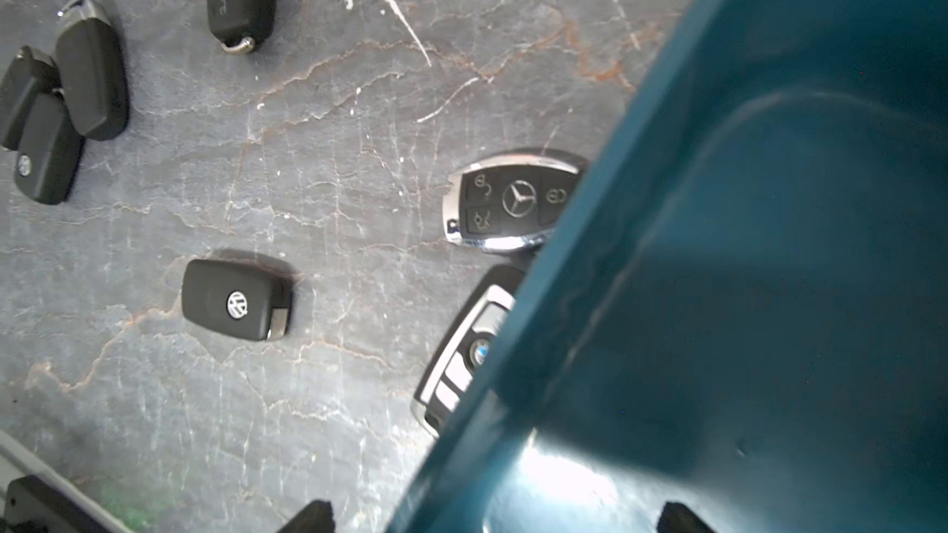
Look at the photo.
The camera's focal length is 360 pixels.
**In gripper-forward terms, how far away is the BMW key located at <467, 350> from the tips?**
roughly 5.9 centimeters

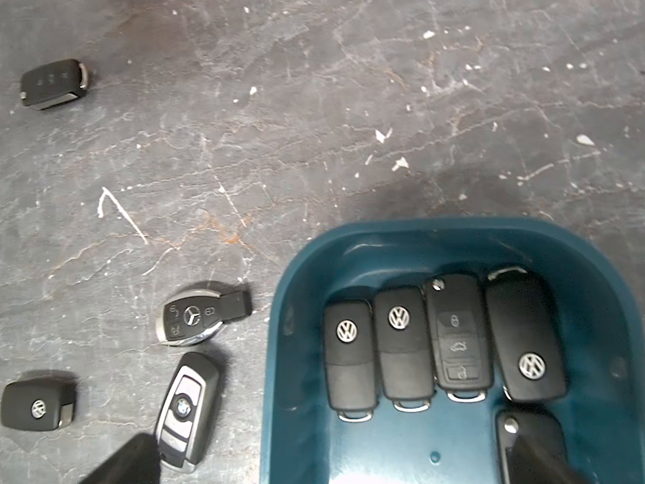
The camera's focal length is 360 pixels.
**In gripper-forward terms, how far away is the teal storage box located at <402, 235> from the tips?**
roughly 10.4 centimeters

